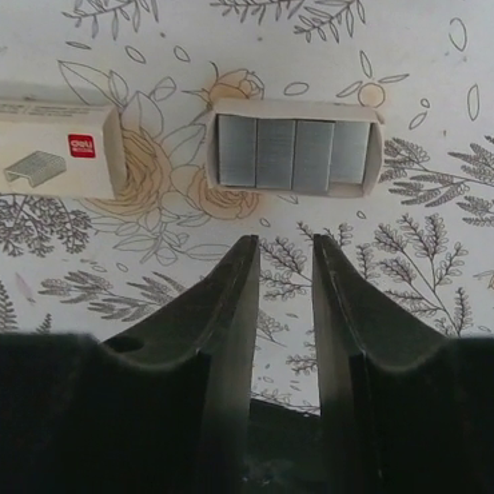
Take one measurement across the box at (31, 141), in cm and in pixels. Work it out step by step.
Actual span ≈ 3.1 cm
Edges: (29, 192), (34, 101)
Apparent span = √((34 - 29)² + (192 - 101)²) = 91 px
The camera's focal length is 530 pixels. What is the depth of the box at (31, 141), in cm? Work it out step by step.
Depth = focal length · actual span / apparent span = 530 · 3.1 / 91 = 18.1 cm
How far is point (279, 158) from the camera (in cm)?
17.8
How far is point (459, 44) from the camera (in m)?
0.17
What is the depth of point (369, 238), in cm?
20.9
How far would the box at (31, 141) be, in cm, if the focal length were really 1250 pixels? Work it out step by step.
Depth = focal length · actual span / apparent span = 1250 · 3.1 / 91 = 42.6 cm
